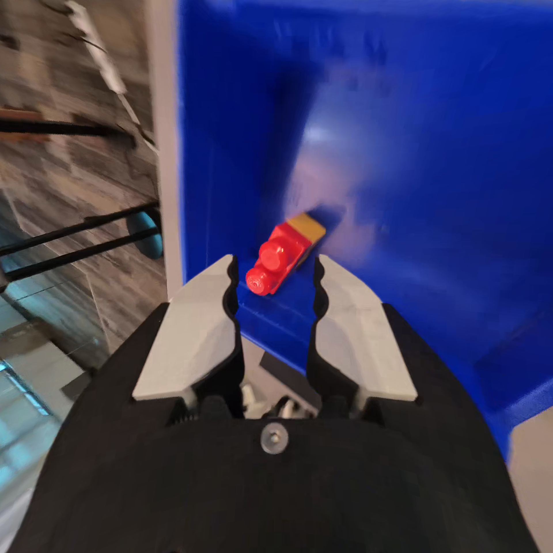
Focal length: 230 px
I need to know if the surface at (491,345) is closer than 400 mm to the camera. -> yes
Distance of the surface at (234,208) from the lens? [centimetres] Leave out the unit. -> 22.8
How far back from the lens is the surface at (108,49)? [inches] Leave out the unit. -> 45.9
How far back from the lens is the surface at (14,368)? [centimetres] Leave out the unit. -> 412.2
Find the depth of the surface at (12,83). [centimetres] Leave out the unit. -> 169.4
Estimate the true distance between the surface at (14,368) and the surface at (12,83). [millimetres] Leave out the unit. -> 4747
